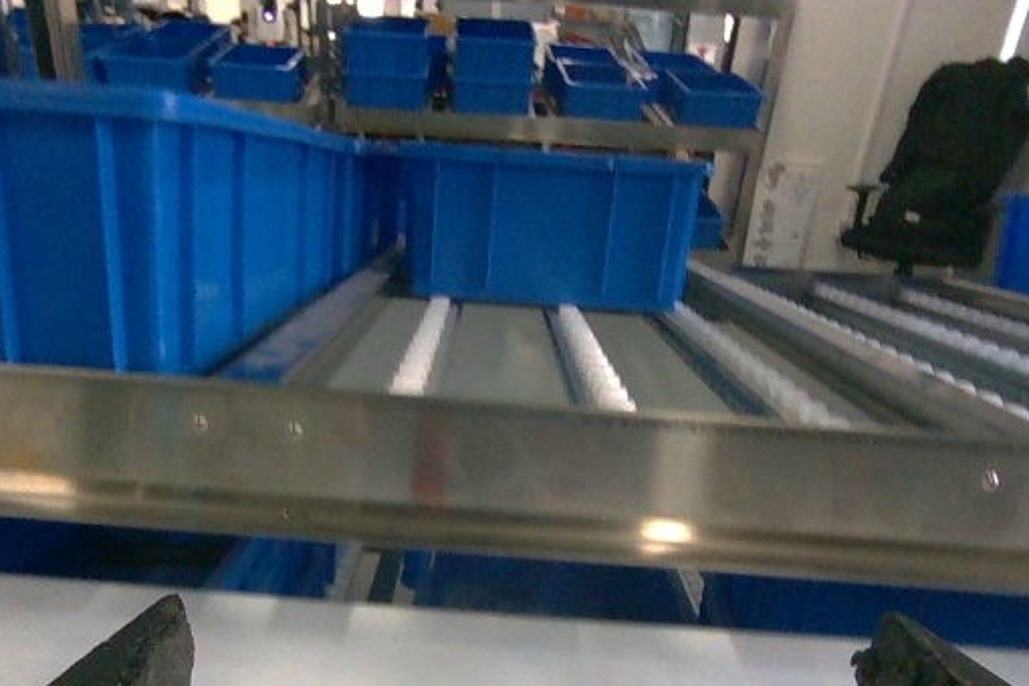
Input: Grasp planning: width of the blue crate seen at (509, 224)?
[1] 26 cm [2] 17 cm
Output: 2
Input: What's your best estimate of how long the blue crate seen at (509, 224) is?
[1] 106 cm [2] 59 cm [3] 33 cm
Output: 3
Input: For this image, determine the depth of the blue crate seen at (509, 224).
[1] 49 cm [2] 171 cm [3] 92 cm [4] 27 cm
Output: 3
